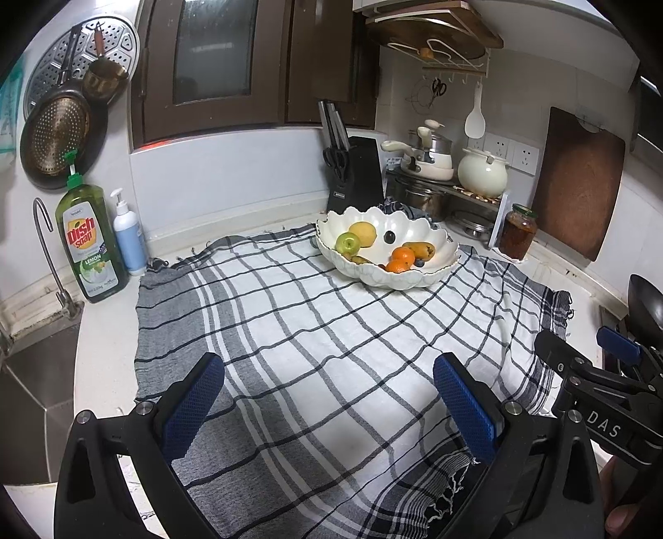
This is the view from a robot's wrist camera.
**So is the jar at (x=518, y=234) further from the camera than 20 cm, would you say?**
Yes

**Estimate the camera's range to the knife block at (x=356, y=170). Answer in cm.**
~61.3 cm

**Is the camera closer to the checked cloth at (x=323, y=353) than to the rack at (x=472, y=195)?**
Yes

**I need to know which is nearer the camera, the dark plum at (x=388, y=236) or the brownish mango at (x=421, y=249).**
The brownish mango

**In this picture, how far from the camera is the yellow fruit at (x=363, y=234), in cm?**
~52.3 cm

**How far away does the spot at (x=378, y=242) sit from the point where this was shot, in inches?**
~22.7 in

